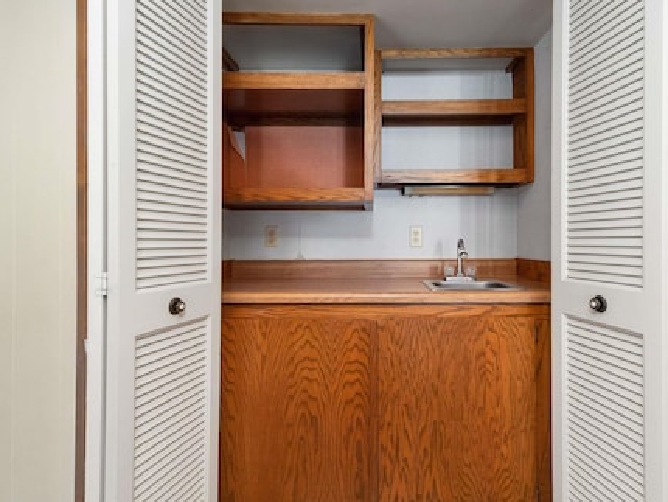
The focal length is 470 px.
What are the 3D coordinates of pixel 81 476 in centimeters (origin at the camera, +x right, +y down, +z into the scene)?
(-80, 73, 160)

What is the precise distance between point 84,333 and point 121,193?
64 cm

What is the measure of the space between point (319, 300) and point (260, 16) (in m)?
1.22

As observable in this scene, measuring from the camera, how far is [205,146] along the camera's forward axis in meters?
1.56

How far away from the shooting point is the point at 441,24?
2.07 m

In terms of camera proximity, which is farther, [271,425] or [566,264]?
[271,425]

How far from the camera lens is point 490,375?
1.71m

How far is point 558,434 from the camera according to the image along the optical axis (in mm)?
1492

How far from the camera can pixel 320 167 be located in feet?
8.22

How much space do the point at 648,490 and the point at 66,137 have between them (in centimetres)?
199

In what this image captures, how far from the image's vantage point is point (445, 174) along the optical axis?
218cm

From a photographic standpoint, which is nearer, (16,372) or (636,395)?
(636,395)

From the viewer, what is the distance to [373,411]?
69.1 inches

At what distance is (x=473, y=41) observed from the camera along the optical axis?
2.22 metres

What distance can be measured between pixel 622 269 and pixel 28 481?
1.94m

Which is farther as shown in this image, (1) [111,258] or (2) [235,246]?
(2) [235,246]

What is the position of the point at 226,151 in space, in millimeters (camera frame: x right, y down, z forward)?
(-506, -478, 2337)

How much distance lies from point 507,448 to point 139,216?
149 cm

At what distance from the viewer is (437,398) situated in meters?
1.73

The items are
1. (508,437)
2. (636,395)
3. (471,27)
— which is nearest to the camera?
(636,395)

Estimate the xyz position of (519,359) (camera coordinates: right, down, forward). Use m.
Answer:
(0.71, 0.41, 1.70)

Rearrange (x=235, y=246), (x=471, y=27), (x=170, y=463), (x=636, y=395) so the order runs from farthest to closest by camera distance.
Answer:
(x=235, y=246)
(x=471, y=27)
(x=170, y=463)
(x=636, y=395)

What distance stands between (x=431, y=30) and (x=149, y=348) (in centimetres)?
179
